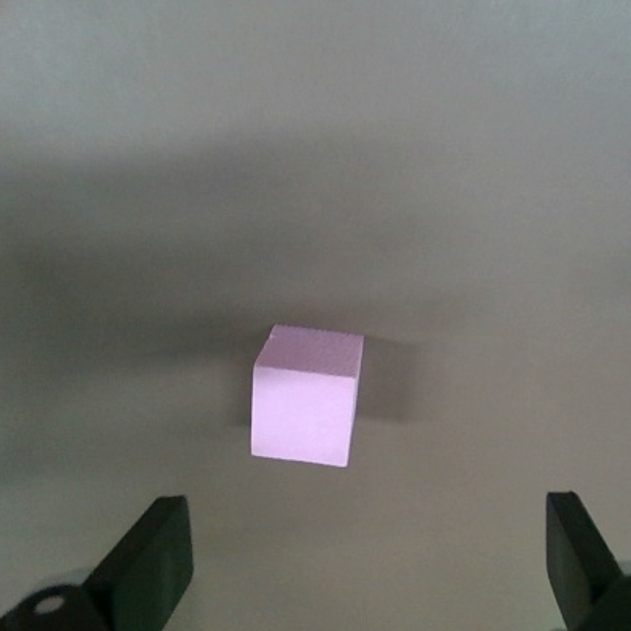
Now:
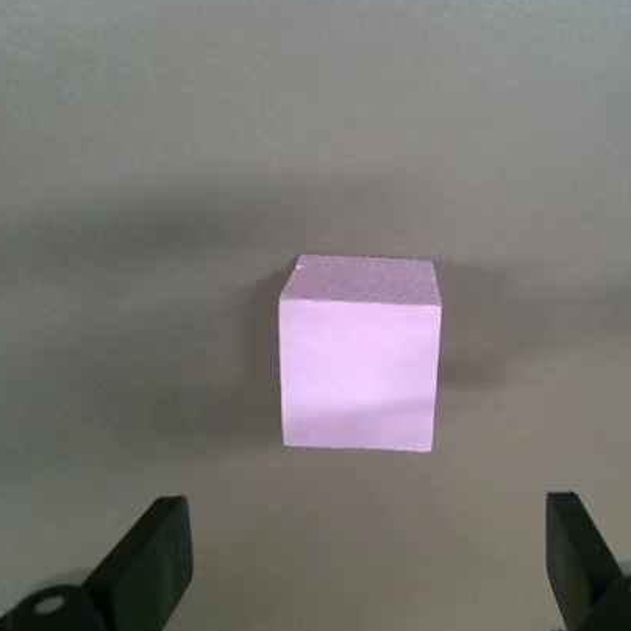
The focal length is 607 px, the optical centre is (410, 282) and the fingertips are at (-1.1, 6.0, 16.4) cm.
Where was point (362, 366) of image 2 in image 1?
[303, 411]
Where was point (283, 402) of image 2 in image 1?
[252, 431]
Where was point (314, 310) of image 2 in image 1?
[275, 373]
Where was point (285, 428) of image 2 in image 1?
[252, 448]
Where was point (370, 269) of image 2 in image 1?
[319, 341]
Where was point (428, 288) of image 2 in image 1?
[352, 361]
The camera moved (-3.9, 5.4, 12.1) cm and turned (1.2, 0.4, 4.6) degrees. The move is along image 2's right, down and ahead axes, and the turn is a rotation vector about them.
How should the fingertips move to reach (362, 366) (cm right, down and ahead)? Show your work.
Match in image 1: (303, 411)
Lens distortion: small
With the camera's turn undone = (303, 411) rotated by (-1.2, -0.4, -4.6) degrees = (309, 433)
Shift in y = 433 - 366 = 67 px
Pixels from centre = 433 - 282 = 151 px
Depth = (focal length × move down - pixels from centre × move ahead) / shift = (607 × 5.4 - 151 × 12.1) / 67 = (3277.8 - 1827.1) / 67 = 1450.7 / 67 = 21.7 cm
Right of the camera = (x - centre x) × depth / focal length = (362 - 410) × 21.7 / 607 = -1.7 cm
Down from the camera = (y - centre y) × depth / focal length = (366 - 282) × 21.7 / 607 = 3.0 cm
Offset = (right, down, depth) - fingertips = (-1.7, 3.0, 21.7) - (-1.1, 6.0, 16.4) = (-0.6, -3.0, 5.3) cm
Between the fingers? no
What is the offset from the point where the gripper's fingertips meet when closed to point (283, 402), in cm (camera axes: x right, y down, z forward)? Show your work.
Match in image 1: (252, 431)
Lens distortion: small
With the camera's turn undone = (252, 431) rotated by (-1.2, -0.4, -4.6) degrees = (260, 457)
Shift in y = 457 - 402 = 55 px
Pixels from centre = 457 - 282 = 175 px
Depth = (focal length × move down - pixels from centre × move ahead) / shift = (607 × 5.4 - 175 × 12.1) / 55 = (3277.8 - 2117.5) / 55 = 1160.3 / 55 = 21.1 cm
Right of the camera = (x - centre x) × depth / focal length = (283 - 410) × 21.1 / 607 = -4.4 cm
Down from the camera = (y - centre y) × depth / focal length = (402 - 282) × 21.1 / 607 = 4.2 cm
Offset = (right, down, depth) - fingertips = (-4.4, 4.2, 21.1) - (-1.1, 6.0, 16.4) = (-3.3, -1.8, 4.7) cm
Between the fingers? no
